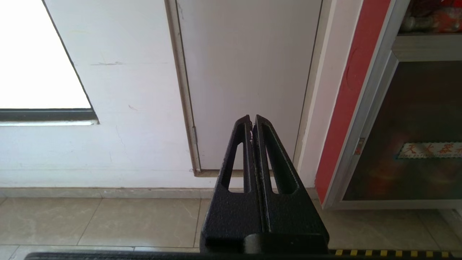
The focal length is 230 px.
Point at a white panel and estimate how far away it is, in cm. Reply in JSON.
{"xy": [249, 72], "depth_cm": 98.3}
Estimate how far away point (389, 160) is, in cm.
96.6
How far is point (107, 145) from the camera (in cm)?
123.1
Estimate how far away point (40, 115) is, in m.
1.183
